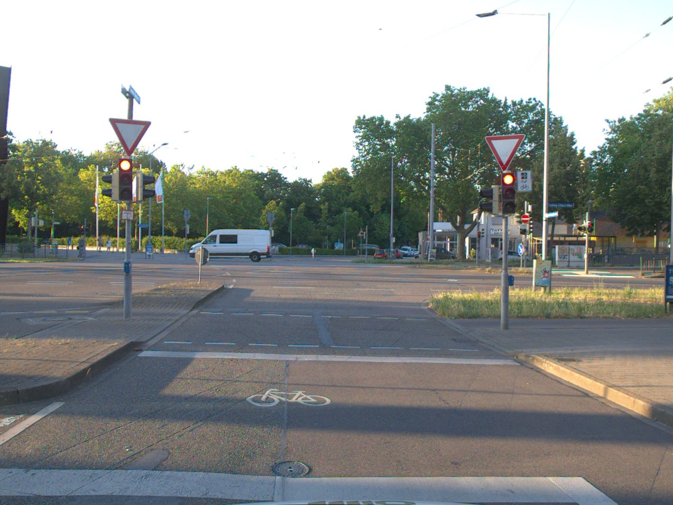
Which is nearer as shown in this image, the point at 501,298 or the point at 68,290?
the point at 501,298

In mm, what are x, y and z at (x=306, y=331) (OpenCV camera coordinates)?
(-574, 1453, 13142)

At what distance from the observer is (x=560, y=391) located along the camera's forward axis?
8.00 meters

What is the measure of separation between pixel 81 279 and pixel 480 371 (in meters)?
20.8

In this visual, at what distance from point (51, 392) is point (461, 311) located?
1175 cm

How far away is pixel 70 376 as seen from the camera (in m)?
7.40

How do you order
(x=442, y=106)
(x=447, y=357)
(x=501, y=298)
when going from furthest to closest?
1. (x=442, y=106)
2. (x=501, y=298)
3. (x=447, y=357)

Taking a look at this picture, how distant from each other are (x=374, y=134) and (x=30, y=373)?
202 ft

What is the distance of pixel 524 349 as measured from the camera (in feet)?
36.9

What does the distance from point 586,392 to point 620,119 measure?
7405 centimetres

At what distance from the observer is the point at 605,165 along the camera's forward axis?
69247mm

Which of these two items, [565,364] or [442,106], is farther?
[442,106]

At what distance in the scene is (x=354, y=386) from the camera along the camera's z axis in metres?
7.94

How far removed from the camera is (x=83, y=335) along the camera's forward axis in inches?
453

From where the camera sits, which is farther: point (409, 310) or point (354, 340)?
point (409, 310)

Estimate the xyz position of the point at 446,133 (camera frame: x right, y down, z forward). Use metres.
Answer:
(10.20, -10.56, 63.29)

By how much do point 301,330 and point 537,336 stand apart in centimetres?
455

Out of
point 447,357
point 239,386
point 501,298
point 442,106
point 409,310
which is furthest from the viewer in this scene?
point 442,106

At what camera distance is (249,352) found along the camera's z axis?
10.3 m

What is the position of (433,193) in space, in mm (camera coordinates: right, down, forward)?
(8666, -4980, 60534)

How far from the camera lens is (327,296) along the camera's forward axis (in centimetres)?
2194

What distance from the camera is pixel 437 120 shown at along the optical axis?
63982 mm

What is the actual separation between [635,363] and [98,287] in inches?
722
